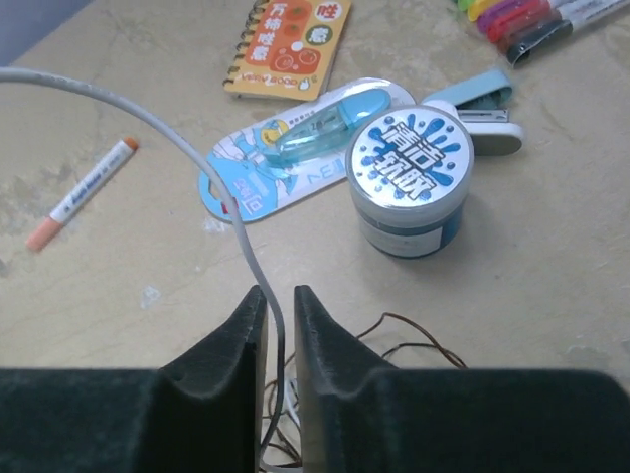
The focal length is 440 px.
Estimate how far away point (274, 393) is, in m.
0.269
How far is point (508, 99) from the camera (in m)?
0.288
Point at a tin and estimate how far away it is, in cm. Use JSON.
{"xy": [410, 181], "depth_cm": 21.8}
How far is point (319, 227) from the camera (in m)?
0.300
